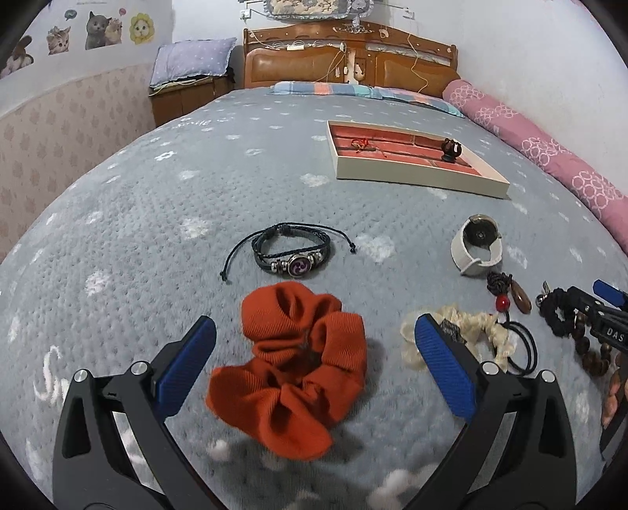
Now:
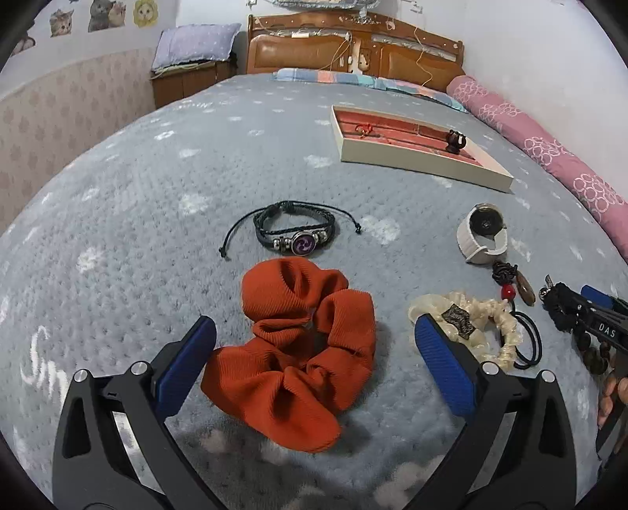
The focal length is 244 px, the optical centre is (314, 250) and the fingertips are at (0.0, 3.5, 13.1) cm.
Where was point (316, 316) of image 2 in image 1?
[310, 337]
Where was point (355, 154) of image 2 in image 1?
[350, 171]
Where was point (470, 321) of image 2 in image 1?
[461, 334]
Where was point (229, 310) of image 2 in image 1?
[231, 332]
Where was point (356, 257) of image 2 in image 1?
[350, 276]
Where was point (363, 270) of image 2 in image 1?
[357, 290]
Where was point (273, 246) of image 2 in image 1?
[271, 269]
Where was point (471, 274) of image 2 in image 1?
[465, 287]
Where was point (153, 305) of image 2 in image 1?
[160, 328]
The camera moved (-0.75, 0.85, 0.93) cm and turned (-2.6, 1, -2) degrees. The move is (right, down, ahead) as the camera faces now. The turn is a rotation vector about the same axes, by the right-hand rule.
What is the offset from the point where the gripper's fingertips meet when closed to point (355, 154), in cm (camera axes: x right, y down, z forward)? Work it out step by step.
In image 1: (350, 171)
Lens distortion: small
Without the rotation = (350, 171) rotated by (2.6, -1, 2) degrees = (349, 160)
Parallax in x = 349 - 355 = -6 px, too small to triangulate
Estimated depth: about 32.1 cm
Right of the camera: about 5.8 cm
Down from the camera: about -13.4 cm
From the fingertips = (right, down, depth) - fingertips = (5.8, -13.4, 32.1) - (0.0, 3.5, 13.1) = (5.8, -16.9, 19.0) cm
If I closed now, would that point be between the fingertips? no
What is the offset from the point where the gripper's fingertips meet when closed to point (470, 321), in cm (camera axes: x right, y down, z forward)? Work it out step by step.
In image 1: (461, 334)
Lens distortion: too large to triangulate
Estimated depth: about 13.7 cm
Right of the camera: about 10.8 cm
Down from the camera: about 4.9 cm
From the fingertips = (right, down, depth) - fingertips = (10.8, 4.9, 13.7) - (0.0, 3.5, 13.1) = (10.8, 1.4, 0.6) cm
If I closed now, would that point be between the fingertips? no
